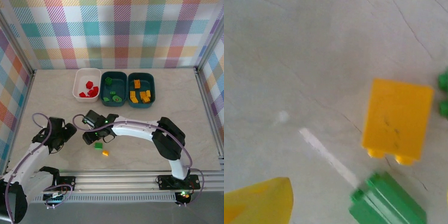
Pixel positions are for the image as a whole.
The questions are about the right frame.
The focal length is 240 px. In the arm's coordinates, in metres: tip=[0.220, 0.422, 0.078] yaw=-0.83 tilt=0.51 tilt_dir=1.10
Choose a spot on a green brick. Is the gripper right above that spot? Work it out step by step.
Green brick: pixel (388, 208)
Going straight down, the gripper lands at: (387, 154)
Gap right in the image ≈ 0.002 m
Gap up in the image ≈ -0.029 m
Image right, in the arm's axes = (cos(yaw), sin(yaw)) = (cos(-0.83), sin(-0.83)) = (0.675, -0.738)
Image up, in the arm's axes = (-sin(yaw), cos(yaw)) = (0.738, 0.675)
Move = gap right × image right + gap up × image up = 0.002 × (0.675, -0.738) + (-0.029) × (0.738, 0.675) = (-0.020, -0.021) m
Goal = tip + move = (0.220, 0.422) + (-0.020, -0.021) = (0.200, 0.401) m
Length of the move = √((-0.020)² + (-0.021)²) = 0.029 m
Lined up (within 0.02 m)? 0.029 ≥ 0.02, so no
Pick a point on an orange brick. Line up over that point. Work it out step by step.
Orange brick: pixel (396, 121)
Going straight down, the gripper lands at: (387, 154)
Gap right in the image ≈ 0.009 m
Gap up in the image ≈ 0.024 m
Image right, in the arm's axes = (cos(yaw), sin(yaw)) = (cos(-0.83), sin(-0.83)) = (0.675, -0.738)
Image up, in the arm's axes = (-sin(yaw), cos(yaw)) = (0.738, 0.675)
Move = gap right × image right + gap up × image up = 0.009 × (0.675, -0.738) + 0.024 × (0.738, 0.675) = (0.024, 0.010) m
Goal = tip + move = (0.220, 0.422) + (0.024, 0.010) = (0.244, 0.432) m
Length of the move = √(0.024² + 0.010²) = 0.026 m
Lined up to begin with (within 0.02 m)? 0.026 ≥ 0.02, so no
